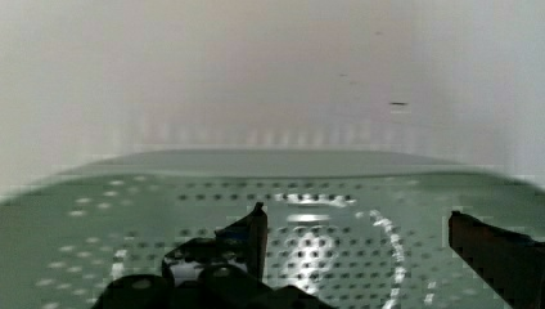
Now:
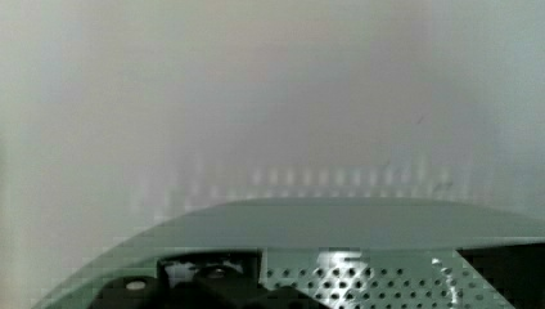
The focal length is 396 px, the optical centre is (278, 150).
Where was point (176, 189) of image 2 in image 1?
hidden
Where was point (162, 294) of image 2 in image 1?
on the gripper
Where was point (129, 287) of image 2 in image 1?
on the gripper
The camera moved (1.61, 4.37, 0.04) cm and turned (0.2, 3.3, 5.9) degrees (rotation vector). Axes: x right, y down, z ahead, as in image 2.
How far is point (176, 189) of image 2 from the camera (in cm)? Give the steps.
Match in image 1: hidden, so can't triangulate
Depth by eye ≈ 18.8 cm
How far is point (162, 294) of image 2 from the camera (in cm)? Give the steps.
Match in image 1: it moves with the camera, so can't triangulate
Depth by eye ≈ 9.5 cm
